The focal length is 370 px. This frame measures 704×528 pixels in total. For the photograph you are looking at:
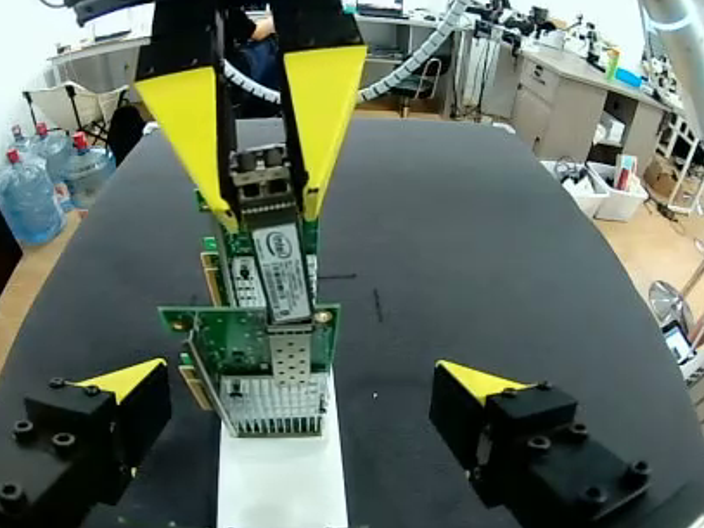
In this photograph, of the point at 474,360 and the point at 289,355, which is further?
the point at 474,360

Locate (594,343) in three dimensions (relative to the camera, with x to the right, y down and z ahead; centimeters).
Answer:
(24.7, 8.4, 30.3)

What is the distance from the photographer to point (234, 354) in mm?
142

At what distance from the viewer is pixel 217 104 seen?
10.3cm

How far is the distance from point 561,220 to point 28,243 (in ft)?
6.651

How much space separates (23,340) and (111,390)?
29.6 cm

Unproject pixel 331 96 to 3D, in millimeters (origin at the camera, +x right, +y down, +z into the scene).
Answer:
(-5, -53, 107)

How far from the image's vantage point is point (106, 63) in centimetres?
217.2

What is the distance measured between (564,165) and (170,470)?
2.179 m

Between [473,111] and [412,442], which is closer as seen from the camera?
[412,442]

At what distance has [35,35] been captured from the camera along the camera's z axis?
4.281ft

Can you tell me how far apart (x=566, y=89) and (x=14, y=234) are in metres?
2.879

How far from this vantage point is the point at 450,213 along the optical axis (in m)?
0.429

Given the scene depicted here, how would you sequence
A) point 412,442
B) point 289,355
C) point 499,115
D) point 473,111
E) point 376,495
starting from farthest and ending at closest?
point 473,111 > point 499,115 > point 412,442 > point 376,495 > point 289,355

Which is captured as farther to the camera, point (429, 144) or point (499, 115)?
point (499, 115)

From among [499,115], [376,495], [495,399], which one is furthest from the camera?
[499,115]

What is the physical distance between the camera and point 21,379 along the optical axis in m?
0.207

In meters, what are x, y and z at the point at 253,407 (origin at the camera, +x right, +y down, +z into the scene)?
(-0.051, 0.079, 0.181)

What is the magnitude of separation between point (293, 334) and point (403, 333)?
190 mm

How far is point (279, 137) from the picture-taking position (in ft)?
1.755

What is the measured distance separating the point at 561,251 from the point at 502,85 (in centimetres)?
200.8

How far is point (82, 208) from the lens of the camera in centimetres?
125.0

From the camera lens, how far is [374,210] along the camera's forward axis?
420 millimetres
